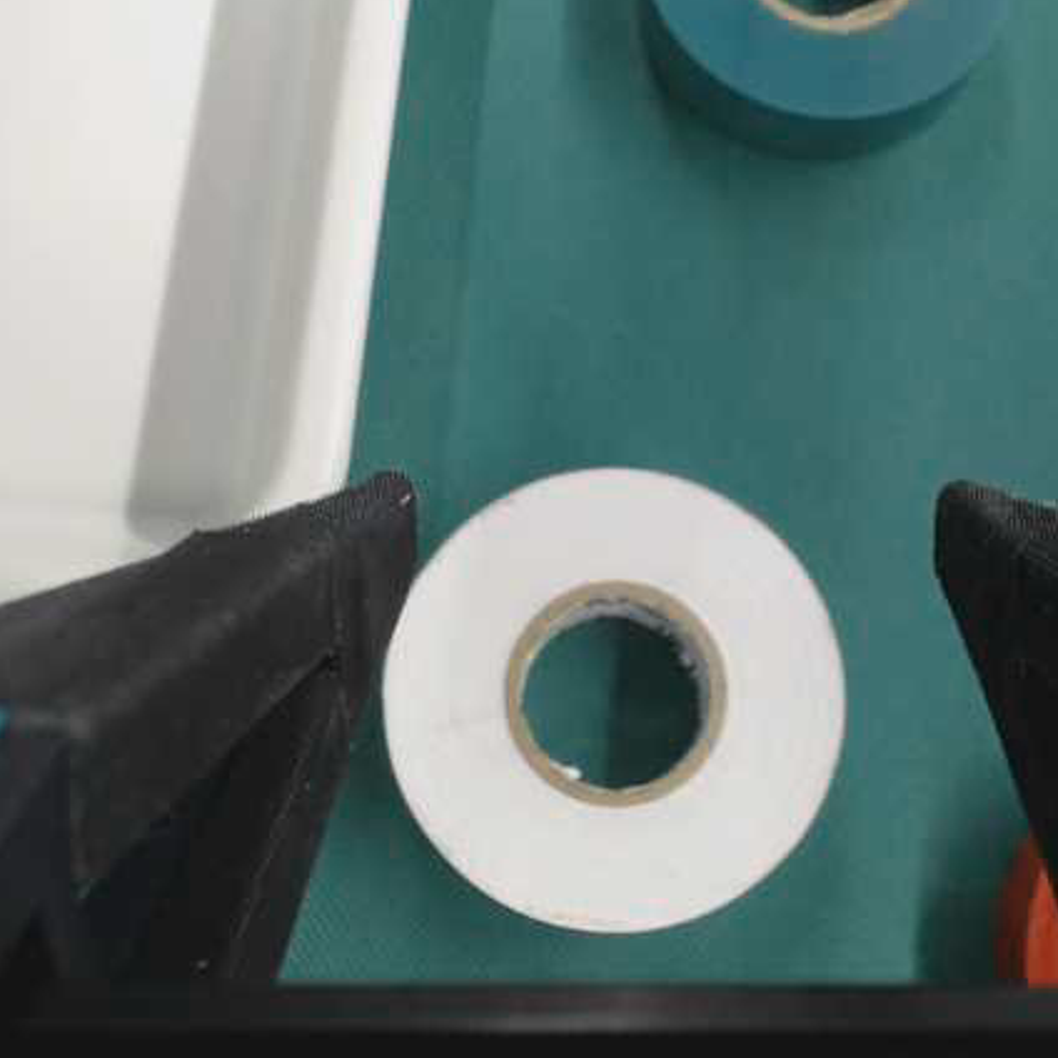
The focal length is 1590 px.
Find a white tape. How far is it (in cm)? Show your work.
Position in the image: (747, 684)
Opposite edges: (613, 470), (613, 931)
Span in pixels = 931 − 470 = 461 px
Physical span ≈ 7.5 cm
Distance from the camera = focal length × physical span / span in pixels = 1590 × 7.5 / 461 = 25.9 cm
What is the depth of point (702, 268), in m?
0.30
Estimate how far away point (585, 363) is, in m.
0.29
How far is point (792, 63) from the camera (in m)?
0.30
